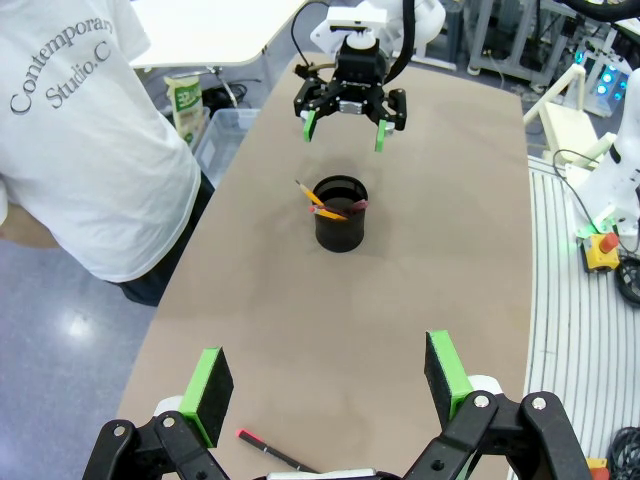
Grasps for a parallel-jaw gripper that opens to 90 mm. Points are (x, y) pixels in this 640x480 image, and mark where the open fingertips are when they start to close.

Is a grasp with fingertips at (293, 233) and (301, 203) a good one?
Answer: No

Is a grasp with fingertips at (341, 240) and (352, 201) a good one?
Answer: Yes

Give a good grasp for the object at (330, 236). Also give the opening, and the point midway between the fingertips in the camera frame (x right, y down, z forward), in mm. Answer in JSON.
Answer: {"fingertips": [[312, 221], [368, 212]], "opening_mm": 85, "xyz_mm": [27, -46, 536]}

